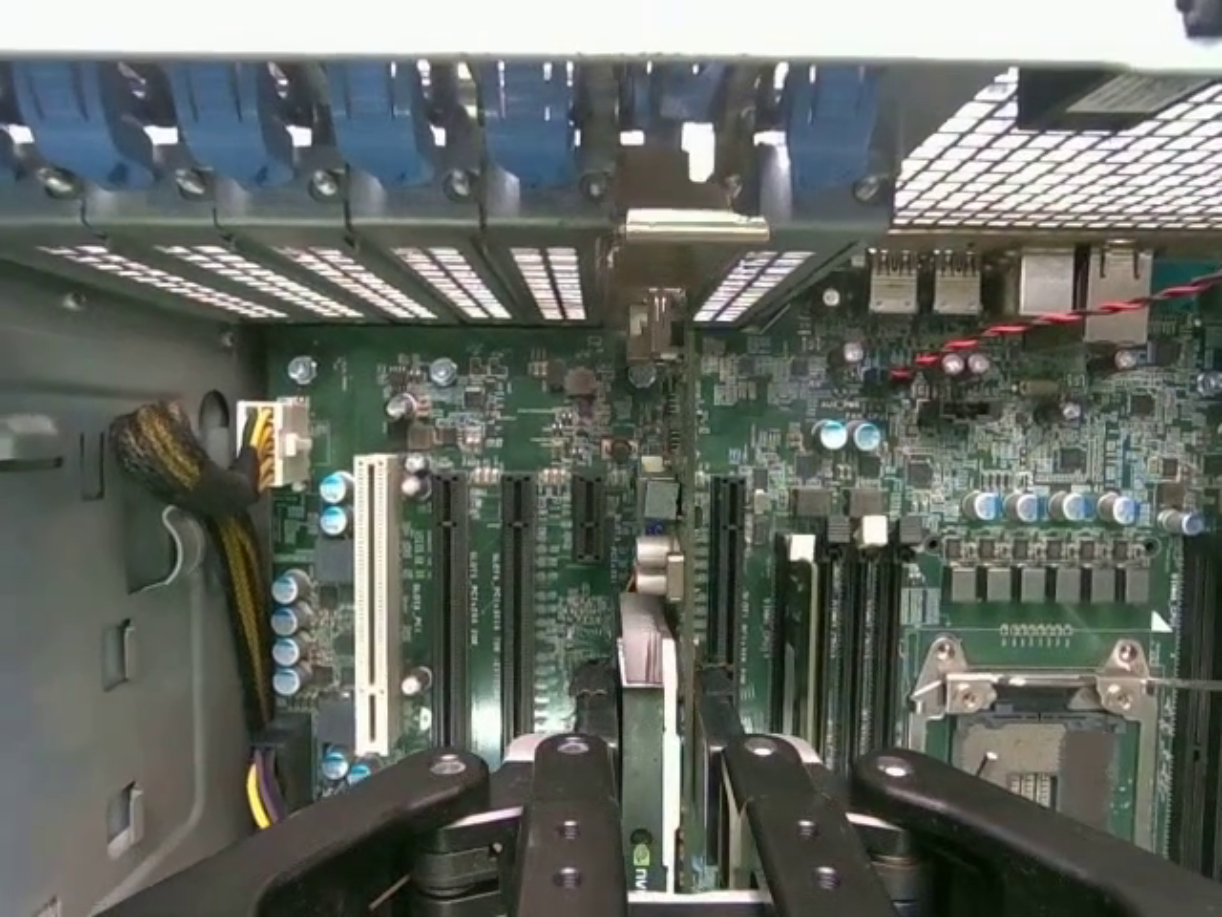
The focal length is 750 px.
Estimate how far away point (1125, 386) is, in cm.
22.3
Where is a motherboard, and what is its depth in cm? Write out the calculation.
Pixel: (927, 558)
Edge pixels: (273, 511), (1182, 571)
Apparent span = √((1182 - 273)² + (571 - 511)²) = 911 px
Real span ≈ 27.5 cm
Distance = focal length × real span / apparent span = 750 × 27.5 / 911 = 22.6 cm
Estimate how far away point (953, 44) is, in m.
0.07
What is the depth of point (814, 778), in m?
0.10
